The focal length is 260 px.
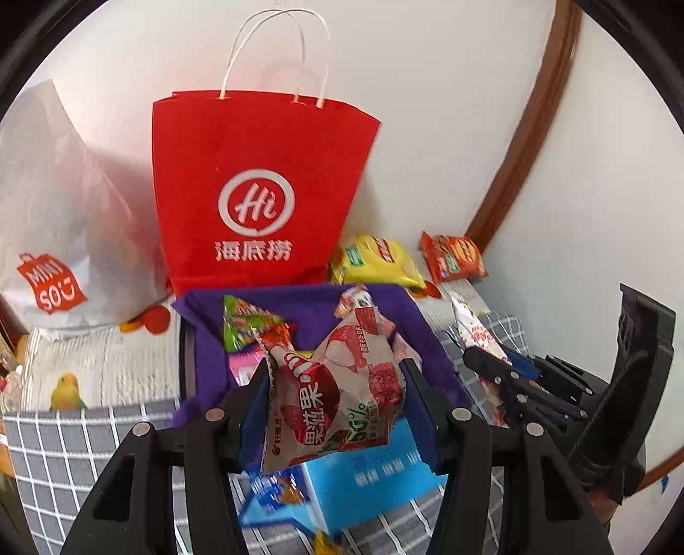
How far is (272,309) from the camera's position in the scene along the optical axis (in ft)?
1.17

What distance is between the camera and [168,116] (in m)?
0.15

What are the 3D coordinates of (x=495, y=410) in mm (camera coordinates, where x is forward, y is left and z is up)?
(165, -123, -88)

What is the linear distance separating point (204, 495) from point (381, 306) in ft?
1.26

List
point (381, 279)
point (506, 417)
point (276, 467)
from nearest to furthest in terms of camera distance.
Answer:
point (276, 467) < point (506, 417) < point (381, 279)

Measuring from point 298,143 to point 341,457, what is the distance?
11.72 inches

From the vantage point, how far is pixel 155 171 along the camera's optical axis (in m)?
0.19

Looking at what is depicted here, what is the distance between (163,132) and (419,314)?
1.335 feet

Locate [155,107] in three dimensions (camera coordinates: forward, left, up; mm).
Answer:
(141, 158, 165)

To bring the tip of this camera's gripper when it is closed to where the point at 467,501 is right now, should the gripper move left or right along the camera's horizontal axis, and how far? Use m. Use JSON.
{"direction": "right", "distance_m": 0.029}

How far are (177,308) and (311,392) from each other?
26.4 centimetres

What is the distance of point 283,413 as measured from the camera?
0.316 ft

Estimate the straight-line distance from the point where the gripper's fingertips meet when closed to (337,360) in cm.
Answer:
2.9

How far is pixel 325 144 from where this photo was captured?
0.769ft

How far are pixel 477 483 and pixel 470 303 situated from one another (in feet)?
1.79

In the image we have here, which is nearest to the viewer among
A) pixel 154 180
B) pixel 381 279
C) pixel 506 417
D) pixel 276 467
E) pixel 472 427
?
pixel 472 427

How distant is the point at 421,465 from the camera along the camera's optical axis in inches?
8.27

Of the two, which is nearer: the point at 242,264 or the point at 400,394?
the point at 400,394

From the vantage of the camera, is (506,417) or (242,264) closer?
(506,417)

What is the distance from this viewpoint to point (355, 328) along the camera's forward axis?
114mm

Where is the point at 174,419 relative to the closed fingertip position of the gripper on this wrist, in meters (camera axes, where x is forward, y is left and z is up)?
(0.065, 0.156, -0.083)

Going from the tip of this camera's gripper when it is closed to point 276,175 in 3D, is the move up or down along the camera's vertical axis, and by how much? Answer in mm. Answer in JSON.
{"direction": "up", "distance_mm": 161}

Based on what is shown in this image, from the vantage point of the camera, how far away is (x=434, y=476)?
8.08 inches

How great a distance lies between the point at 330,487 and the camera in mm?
181

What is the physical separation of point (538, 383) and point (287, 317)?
31.0cm

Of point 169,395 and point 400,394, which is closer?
point 400,394

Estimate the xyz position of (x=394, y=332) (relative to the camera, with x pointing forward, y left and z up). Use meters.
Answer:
(0.383, -0.085, -0.053)
